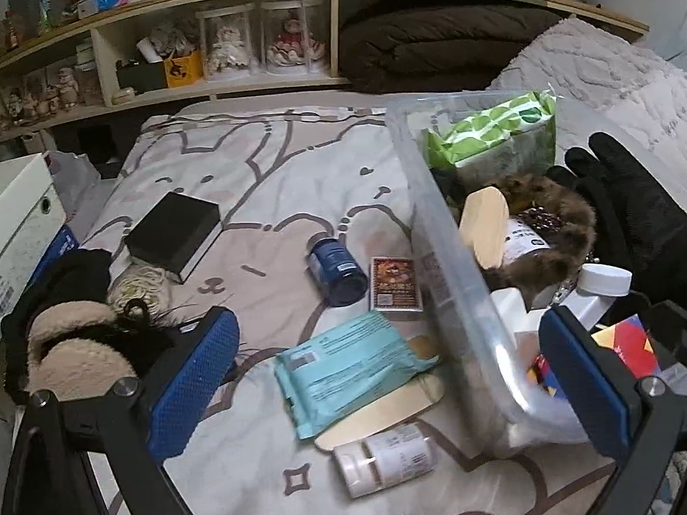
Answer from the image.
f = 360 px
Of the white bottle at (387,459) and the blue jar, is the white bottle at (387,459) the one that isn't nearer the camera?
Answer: No.
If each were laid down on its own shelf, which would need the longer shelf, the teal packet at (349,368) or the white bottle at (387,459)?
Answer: The teal packet.
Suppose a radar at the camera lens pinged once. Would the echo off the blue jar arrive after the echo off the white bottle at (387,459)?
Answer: Yes.
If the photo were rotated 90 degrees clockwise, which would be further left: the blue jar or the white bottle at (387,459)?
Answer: The white bottle.
